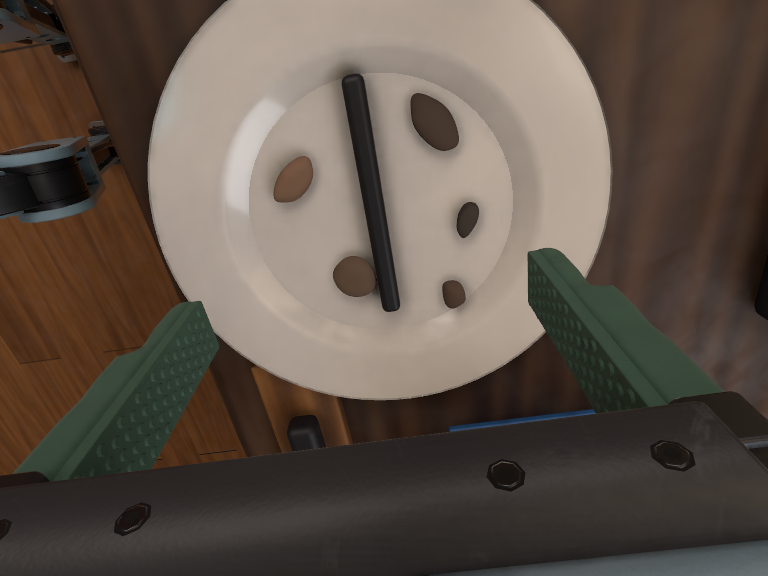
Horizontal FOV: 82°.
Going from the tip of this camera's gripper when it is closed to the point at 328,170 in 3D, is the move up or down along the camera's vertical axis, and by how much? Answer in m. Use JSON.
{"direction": "up", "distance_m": 0.072}

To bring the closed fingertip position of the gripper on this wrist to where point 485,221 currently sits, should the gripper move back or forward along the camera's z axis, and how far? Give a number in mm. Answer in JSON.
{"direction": "forward", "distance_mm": 114}

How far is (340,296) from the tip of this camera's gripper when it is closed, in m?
0.138

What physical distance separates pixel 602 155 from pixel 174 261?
0.822 ft

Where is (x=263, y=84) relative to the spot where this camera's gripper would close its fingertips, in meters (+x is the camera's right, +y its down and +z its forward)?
(-0.054, -0.107, 0.069)

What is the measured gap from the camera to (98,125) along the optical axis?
965mm

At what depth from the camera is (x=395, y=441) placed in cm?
6.4

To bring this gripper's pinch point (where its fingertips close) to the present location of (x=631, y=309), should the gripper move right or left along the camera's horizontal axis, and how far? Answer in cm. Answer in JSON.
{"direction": "right", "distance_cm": 6.6}

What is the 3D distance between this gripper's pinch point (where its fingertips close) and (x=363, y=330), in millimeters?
149

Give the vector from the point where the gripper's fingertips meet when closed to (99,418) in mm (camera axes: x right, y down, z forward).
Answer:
(-59, 26, -51)

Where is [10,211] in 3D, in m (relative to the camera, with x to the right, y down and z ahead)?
(-0.470, -0.096, 0.553)

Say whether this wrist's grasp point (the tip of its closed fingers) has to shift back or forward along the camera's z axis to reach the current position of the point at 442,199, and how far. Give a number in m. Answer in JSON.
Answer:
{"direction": "forward", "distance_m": 0.107}

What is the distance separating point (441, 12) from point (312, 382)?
232mm

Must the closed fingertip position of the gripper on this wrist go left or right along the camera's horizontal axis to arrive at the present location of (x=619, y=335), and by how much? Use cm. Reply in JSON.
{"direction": "right", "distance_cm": 5.8}

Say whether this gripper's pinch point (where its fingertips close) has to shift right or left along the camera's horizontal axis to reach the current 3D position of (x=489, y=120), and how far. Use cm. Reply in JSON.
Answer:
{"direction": "right", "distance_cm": 6.4}

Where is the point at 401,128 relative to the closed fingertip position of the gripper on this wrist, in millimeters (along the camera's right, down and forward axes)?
(16, -92, 89)

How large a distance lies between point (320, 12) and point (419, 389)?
0.763 feet

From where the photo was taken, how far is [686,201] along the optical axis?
0.267 metres

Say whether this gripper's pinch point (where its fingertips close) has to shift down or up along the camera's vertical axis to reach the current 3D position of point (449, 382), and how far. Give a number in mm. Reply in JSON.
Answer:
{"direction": "down", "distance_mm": 62}

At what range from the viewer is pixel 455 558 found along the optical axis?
0.048 m
